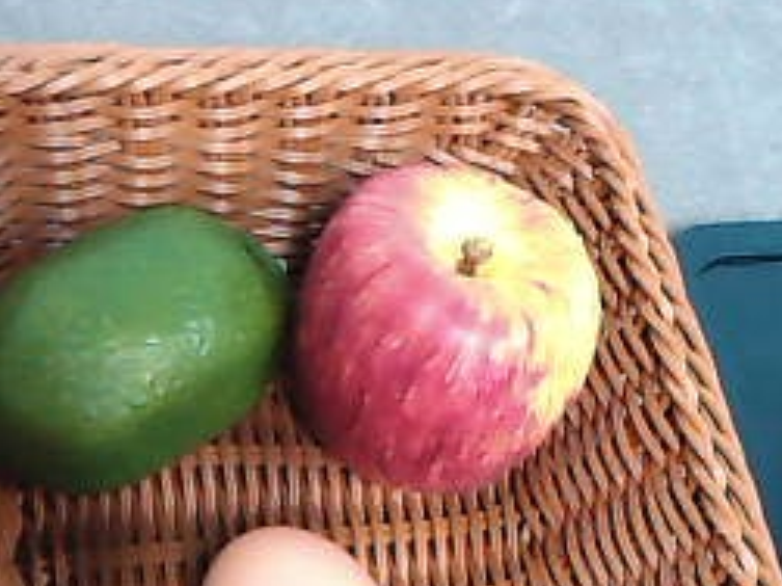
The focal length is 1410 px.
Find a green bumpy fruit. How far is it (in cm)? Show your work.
Location: (135, 341)
Edge pixels: (62, 250), (182, 450)
Apparent size = √((182 − 62)² + (450 − 250)²) = 233 px
True size ≈ 5.1 cm
Distance = focal length × true size ÷ apparent size = 1410 × 5.1 ÷ 233 = 30.9 cm
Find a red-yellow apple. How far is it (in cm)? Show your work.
Location: (453, 300)
Edge pixels: (393, 482), (495, 177)
Apparent size = √((495 − 393)² + (482 − 177)²) = 322 px
True size ≈ 7.5 cm
Distance = focal length × true size ÷ apparent size = 1410 × 7.5 ÷ 322 = 32.8 cm
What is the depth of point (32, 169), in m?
0.34
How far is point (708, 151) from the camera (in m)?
0.46
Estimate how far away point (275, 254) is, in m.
0.38
